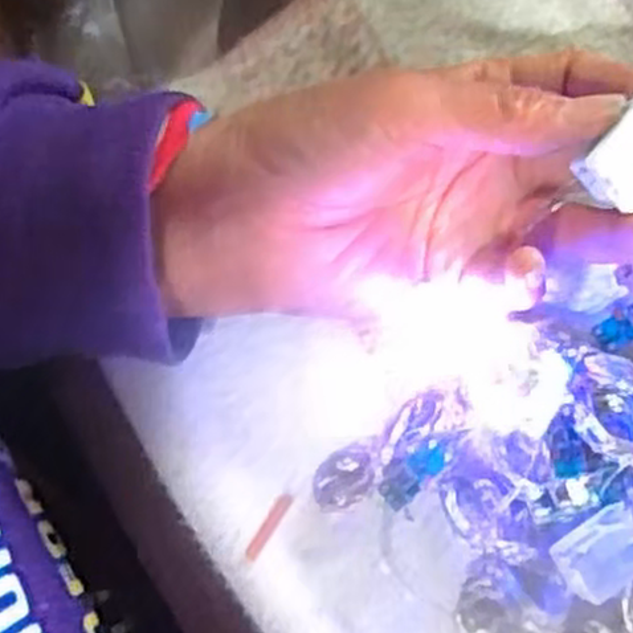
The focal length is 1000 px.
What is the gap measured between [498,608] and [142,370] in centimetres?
12.6

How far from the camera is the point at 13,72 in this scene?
298 millimetres

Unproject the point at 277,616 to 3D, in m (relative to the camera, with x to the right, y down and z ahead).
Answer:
(-0.010, 0.083, 0.298)

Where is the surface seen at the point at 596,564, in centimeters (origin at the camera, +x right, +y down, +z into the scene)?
(8.0, 7.0, 28.7)

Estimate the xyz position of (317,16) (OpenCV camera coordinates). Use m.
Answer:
(0.000, -0.102, 0.333)

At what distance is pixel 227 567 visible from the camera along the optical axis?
305mm

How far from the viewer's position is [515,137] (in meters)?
0.253

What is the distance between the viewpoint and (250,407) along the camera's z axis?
0.316 m

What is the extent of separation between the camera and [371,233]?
0.283 meters

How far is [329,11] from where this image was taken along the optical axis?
1.086 feet

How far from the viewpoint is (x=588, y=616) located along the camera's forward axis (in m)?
0.290

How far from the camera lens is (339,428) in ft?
1.030

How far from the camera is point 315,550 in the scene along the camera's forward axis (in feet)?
1.017

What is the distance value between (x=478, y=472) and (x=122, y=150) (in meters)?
0.137
